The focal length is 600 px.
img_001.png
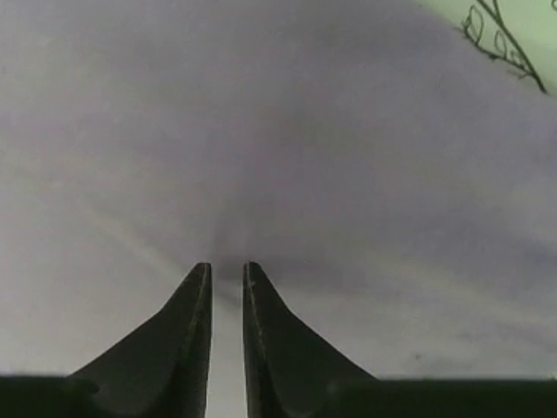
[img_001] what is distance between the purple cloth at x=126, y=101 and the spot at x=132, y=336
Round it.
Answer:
7 cm
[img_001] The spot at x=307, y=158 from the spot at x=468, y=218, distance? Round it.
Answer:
4 cm
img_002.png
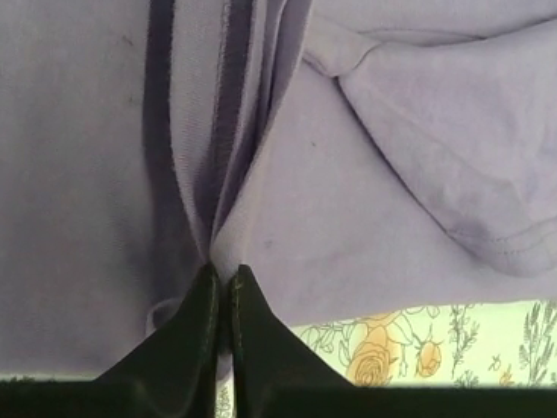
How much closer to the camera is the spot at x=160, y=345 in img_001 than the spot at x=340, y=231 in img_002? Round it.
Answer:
13 cm
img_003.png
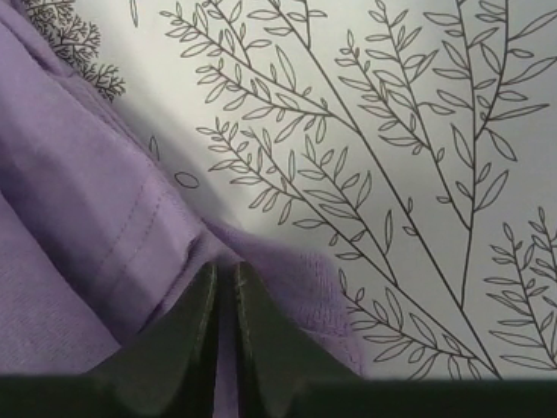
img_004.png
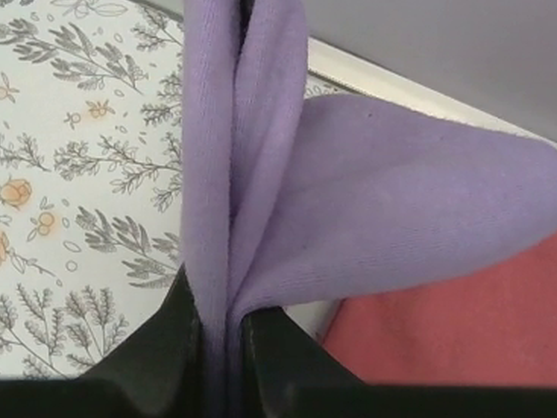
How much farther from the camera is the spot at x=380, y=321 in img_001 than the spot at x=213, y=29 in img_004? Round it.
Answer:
7 cm
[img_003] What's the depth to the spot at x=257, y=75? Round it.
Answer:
14 cm
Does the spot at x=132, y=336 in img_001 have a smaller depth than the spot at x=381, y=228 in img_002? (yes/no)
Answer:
yes
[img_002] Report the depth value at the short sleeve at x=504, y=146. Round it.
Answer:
27 cm
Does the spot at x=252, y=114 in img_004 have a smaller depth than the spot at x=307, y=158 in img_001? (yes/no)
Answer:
yes
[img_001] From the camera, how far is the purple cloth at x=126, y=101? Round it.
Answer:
15 cm
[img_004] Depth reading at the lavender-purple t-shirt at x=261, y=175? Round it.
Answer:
11 cm
